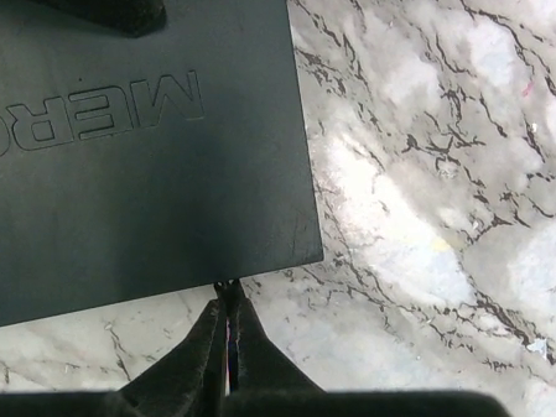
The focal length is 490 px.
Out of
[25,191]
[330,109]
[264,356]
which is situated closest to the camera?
[264,356]

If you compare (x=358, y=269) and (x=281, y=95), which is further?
(x=358, y=269)

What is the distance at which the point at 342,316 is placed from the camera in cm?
16.6

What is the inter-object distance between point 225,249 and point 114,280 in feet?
0.101

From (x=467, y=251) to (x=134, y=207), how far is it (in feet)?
0.366

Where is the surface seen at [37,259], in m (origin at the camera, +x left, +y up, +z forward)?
(0.063, -0.013, 0.122)

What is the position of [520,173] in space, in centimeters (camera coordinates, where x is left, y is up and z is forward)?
(-7.9, 1.1, 16.4)

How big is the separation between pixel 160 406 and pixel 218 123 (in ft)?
0.242

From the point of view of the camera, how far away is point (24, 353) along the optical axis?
0.153 meters

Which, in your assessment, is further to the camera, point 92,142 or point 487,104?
point 487,104

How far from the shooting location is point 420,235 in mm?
164

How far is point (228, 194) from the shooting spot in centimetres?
12.6

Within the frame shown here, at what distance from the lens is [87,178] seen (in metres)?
0.120

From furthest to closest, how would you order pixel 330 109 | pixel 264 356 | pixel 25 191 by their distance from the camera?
1. pixel 330 109
2. pixel 25 191
3. pixel 264 356

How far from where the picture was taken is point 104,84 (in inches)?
4.56

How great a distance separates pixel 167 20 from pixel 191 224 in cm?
5.0

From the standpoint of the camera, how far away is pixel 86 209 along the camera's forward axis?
0.398ft

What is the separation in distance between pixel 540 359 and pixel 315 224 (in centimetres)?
11.4

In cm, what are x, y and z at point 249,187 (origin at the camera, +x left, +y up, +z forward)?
(0.8, 0.5, 12.7)

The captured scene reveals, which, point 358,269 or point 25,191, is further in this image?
point 358,269

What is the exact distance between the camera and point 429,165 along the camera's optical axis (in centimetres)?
15.9

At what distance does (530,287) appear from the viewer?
0.572 ft

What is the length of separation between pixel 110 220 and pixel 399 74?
0.095 metres
